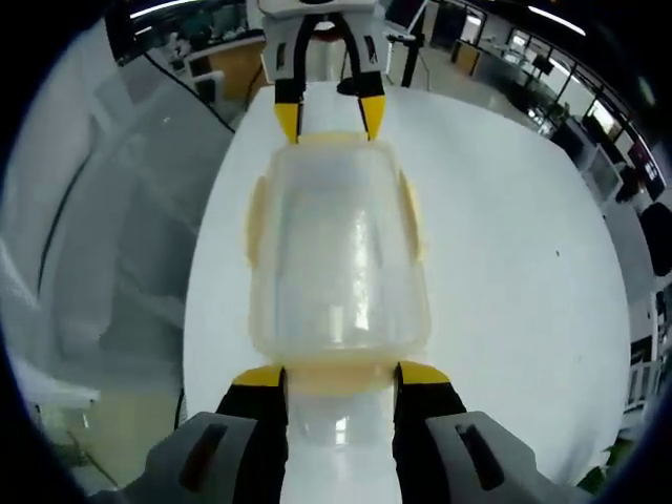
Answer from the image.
Depth-wise, which is further back, pixel x=426, y=276 or pixel x=339, y=434? Pixel x=426, y=276.
Depth of pixel x=480, y=352 from the viewer? Roughly is fine. Write numbers in words. Twenty centimetres.
camera to pixel x=323, y=121 distance pls
Roughly is fine. Write numbers in words. Thirty-five centimetres.
